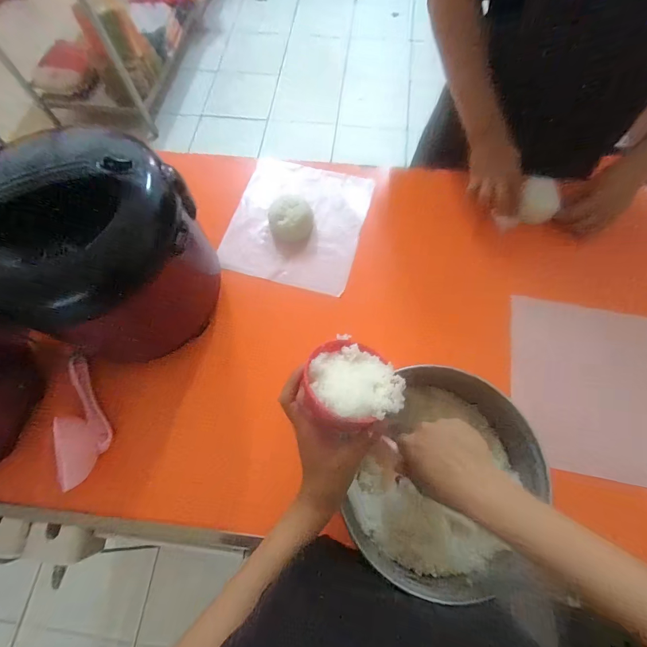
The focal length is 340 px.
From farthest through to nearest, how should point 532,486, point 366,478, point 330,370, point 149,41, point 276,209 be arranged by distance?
point 149,41
point 276,209
point 366,478
point 532,486
point 330,370

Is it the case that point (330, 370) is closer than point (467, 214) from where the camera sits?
Yes

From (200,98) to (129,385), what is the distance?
1.947m

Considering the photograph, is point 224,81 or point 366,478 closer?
point 366,478

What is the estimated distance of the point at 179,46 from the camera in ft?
6.032

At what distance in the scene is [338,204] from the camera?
68.0 centimetres

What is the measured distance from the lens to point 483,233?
0.611m

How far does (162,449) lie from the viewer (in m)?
0.515

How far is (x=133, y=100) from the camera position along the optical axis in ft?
5.508

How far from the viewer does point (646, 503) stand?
54.0cm

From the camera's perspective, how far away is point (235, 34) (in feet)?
6.944

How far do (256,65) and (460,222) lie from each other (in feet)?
6.738

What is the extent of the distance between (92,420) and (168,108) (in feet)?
6.359

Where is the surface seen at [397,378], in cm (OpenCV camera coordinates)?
(7.2, 5.3, 32.9)

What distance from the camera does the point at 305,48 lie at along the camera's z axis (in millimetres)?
2098

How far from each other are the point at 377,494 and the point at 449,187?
0.550 meters

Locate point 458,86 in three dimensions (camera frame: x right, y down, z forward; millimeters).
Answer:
(237, -415, 596)

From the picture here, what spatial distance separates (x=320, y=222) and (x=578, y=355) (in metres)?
0.503

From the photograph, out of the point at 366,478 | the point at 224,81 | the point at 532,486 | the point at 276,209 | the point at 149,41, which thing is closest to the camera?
the point at 532,486

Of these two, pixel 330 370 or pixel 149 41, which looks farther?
pixel 149 41

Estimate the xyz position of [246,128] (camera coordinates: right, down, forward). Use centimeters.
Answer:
(-42.1, -107.4, 186.7)

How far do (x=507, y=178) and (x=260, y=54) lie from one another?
2.147m

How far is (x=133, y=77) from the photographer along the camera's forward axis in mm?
1595
